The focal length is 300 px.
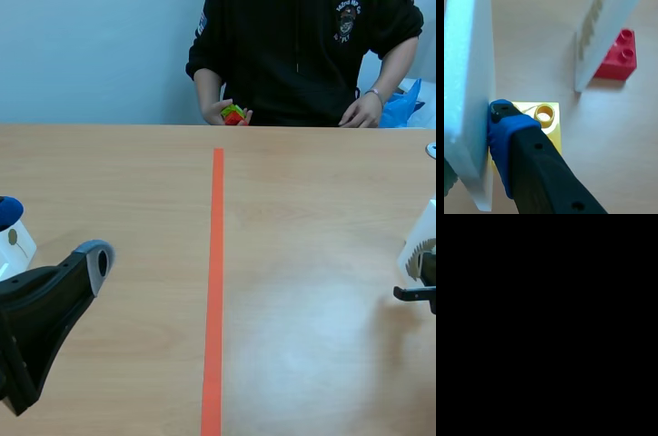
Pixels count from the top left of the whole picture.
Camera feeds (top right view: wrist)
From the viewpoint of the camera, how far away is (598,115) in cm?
22.7

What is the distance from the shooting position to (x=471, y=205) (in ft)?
0.62

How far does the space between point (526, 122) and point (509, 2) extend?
0.606ft

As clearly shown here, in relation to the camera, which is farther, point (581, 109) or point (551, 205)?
point (581, 109)

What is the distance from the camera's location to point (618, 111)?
0.756ft

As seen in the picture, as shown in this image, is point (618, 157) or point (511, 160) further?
point (618, 157)

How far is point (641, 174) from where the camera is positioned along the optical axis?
213 millimetres

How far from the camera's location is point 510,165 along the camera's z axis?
0.11m

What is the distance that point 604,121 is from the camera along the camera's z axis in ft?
0.74

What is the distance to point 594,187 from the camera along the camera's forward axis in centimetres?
20.4

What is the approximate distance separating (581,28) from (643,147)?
0.10 metres

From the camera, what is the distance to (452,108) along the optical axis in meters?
0.07

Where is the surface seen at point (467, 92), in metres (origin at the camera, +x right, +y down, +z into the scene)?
(-0.021, -0.003, 0.072)

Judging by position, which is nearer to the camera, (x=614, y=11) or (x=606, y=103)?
(x=614, y=11)

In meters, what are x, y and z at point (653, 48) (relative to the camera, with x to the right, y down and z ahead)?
(0.083, -0.048, 0.258)

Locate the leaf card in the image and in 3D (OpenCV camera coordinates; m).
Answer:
(461,59), at (-0.022, -0.012, 0.071)
